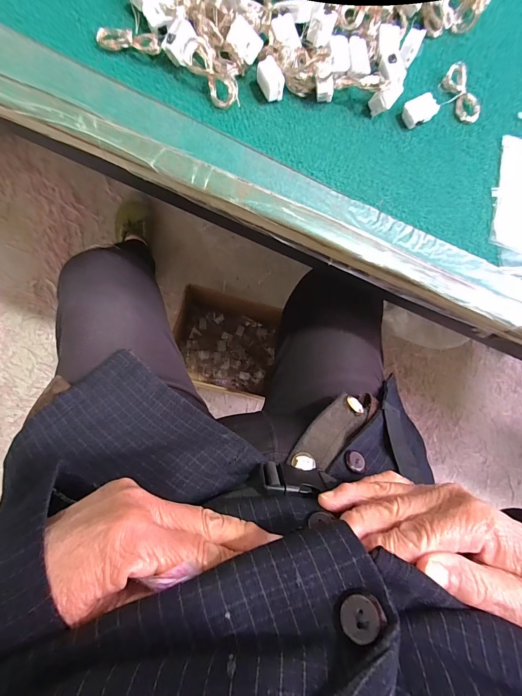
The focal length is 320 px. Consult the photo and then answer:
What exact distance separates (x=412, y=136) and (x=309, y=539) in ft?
1.14

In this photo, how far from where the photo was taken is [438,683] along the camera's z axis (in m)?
0.13

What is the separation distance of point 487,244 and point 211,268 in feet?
2.13

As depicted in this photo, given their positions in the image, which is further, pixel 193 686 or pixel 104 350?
pixel 104 350

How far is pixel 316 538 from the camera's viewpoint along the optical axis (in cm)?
16.2

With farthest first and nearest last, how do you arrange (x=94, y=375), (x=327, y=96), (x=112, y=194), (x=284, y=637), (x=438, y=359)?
1. (x=438, y=359)
2. (x=112, y=194)
3. (x=94, y=375)
4. (x=327, y=96)
5. (x=284, y=637)

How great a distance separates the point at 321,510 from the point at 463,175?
1.064 feet

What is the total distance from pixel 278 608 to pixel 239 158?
31.1cm

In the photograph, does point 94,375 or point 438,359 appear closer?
point 94,375

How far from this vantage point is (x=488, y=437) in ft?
3.02

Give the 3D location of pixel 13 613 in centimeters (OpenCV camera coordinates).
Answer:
(-11.0, 11.8, 14.3)

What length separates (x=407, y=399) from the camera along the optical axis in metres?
0.89

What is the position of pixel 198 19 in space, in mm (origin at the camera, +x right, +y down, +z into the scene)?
(-51, -268, 263)

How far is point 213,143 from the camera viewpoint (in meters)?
0.27

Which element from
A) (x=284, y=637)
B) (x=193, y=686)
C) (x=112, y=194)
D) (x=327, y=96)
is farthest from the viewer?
(x=112, y=194)

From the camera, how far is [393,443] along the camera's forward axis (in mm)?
329

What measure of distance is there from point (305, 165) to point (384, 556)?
293 millimetres

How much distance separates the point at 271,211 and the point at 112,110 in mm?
154

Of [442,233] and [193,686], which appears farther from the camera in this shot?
[442,233]

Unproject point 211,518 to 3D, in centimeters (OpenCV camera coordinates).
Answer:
(-3.0, 10.2, 19.3)

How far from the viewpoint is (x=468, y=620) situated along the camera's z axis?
15.6 centimetres

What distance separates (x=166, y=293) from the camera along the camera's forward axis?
2.712 feet

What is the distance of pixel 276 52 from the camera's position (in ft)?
0.91
